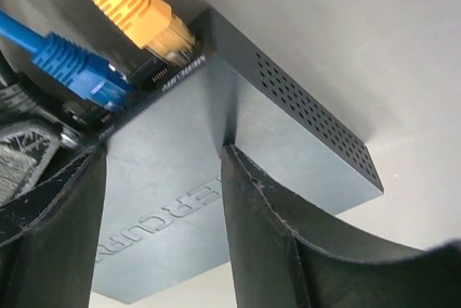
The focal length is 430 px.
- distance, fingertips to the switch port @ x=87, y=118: 3 centimetres
